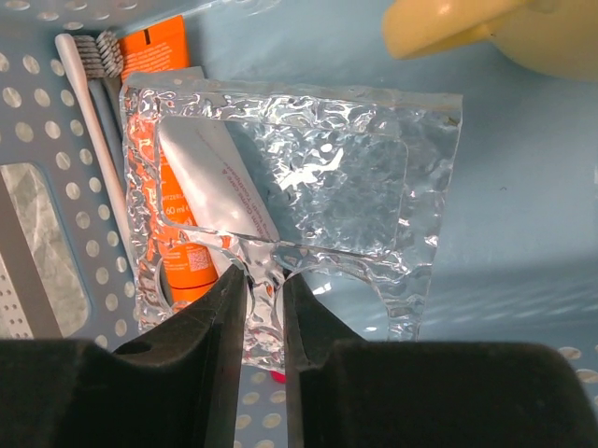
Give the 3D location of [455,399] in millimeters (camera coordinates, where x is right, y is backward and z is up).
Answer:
(12, -31, -13)

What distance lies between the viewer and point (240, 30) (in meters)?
0.191

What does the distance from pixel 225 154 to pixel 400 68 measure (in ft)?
0.325

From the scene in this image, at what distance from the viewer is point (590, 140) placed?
18.1 cm

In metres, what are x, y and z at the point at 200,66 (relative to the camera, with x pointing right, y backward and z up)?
(-0.049, -0.198, 0.078)

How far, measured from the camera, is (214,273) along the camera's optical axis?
20.3 cm

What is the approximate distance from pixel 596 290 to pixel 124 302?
0.766ft

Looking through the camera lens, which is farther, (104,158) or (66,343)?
(104,158)

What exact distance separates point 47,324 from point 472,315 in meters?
0.200

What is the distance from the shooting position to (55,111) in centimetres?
18.3

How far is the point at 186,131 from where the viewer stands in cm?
13.3

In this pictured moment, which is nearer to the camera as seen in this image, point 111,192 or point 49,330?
point 49,330

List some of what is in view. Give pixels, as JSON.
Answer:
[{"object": "crinkled clear plastic pack", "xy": [343, 177]}]

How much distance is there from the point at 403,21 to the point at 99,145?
6.09 inches

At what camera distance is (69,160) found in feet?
0.615

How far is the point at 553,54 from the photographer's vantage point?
0.124 metres

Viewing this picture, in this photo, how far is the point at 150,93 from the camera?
132mm

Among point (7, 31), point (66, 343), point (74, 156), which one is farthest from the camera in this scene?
point (74, 156)
